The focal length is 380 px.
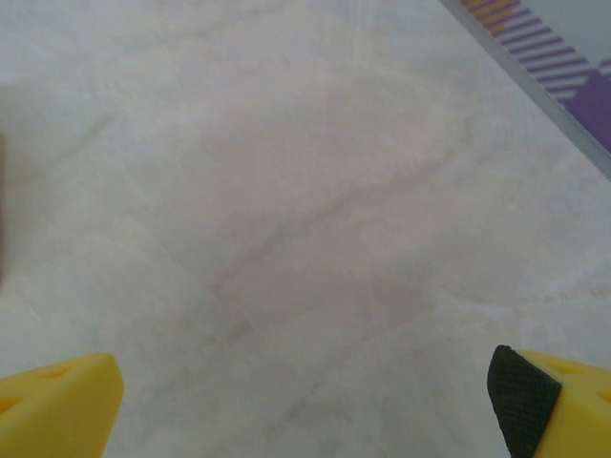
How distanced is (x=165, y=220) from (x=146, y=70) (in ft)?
0.37

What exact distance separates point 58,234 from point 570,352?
0.23m

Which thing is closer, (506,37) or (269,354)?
(269,354)

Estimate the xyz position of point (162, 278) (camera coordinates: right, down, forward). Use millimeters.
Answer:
(-62, 22, 169)

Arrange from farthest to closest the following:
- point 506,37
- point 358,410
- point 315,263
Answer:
1. point 506,37
2. point 315,263
3. point 358,410

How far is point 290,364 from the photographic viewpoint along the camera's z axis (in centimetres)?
15.2

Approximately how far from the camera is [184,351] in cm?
15.4

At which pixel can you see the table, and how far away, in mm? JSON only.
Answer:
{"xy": [286, 191], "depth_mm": 191}

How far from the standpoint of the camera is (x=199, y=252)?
17.5cm

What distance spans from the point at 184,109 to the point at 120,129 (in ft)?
0.12

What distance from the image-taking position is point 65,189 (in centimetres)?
19.2

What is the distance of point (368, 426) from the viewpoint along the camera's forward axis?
0.14 m

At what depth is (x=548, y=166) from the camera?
0.656 feet

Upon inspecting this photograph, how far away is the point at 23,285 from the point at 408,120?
0.21 metres

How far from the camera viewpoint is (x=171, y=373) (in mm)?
150

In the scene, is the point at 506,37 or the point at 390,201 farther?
the point at 506,37

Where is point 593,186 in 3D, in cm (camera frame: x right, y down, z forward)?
(15.3, -2.3, 19.4)

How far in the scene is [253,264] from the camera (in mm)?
172
